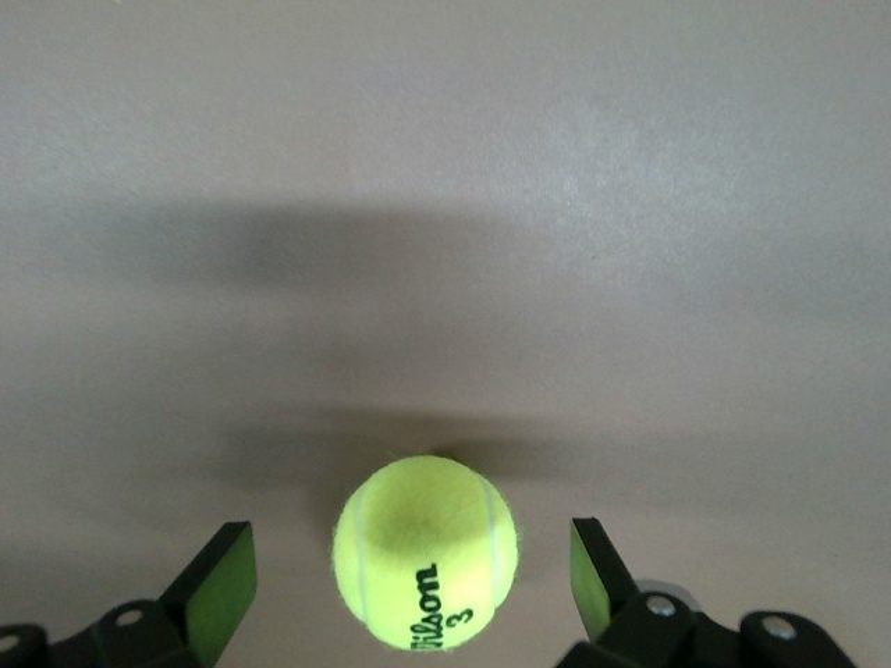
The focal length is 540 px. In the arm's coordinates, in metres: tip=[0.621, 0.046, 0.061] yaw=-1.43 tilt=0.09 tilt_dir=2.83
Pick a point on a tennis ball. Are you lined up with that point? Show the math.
Tennis ball: at (425, 551)
Going straight down, the gripper lands at: (418, 498)
Offset right in the picture ≈ 0.003 m
Offset up in the picture ≈ -0.013 m
Picture right, in the arm's axes = (cos(yaw), sin(yaw)) = (cos(-1.43), sin(-1.43)) = (0.140, -0.990)
Picture up, in the arm's axes = (-sin(yaw), cos(yaw)) = (0.990, 0.140)
Move = offset right × picture right + offset up × picture up = 0.003 × (0.140, -0.990) + (-0.013) × (0.990, 0.140) = (-0.012, -0.005) m
Goal = tip + move = (0.621, 0.046) + (-0.012, -0.005) = (0.609, 0.041) m
Length of the move = √((-0.012)² + (-0.005)²) = 0.013 m
Lined up (within 0.02 m)? 0.013 < 0.02, so yes
